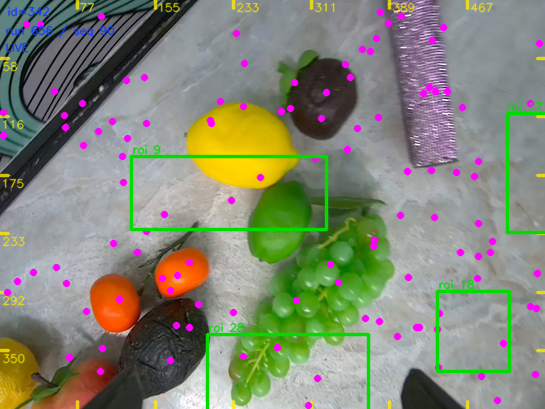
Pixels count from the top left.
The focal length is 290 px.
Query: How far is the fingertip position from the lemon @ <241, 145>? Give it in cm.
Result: 15.3 cm
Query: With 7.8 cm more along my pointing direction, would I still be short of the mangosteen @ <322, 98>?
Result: yes
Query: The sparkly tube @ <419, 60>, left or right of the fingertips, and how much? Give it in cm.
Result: 13.5 cm to the right
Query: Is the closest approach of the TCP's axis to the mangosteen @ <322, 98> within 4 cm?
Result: no
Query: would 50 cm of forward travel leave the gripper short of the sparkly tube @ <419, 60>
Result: no
